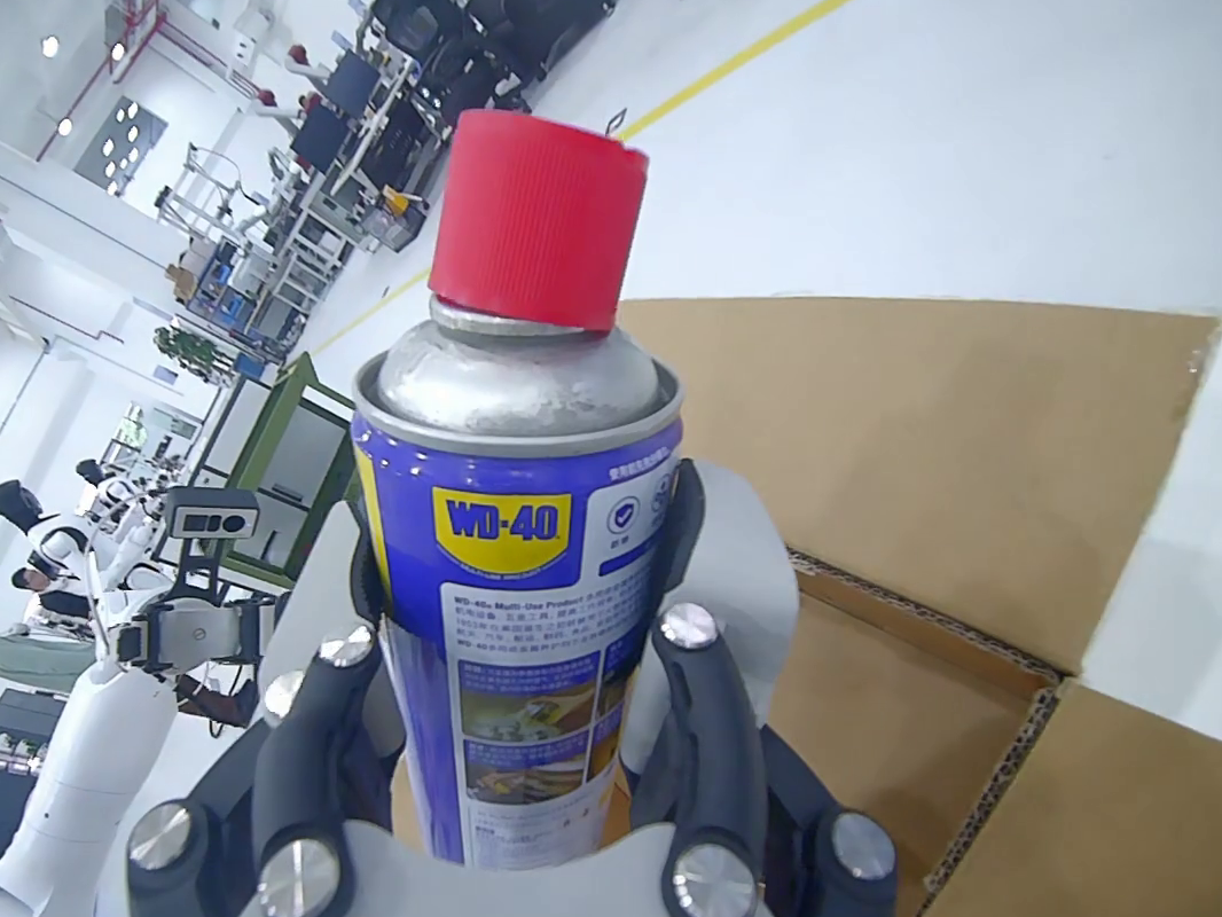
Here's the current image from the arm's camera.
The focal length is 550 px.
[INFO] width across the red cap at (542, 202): 0.031 metres.
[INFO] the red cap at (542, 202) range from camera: 0.079 metres.
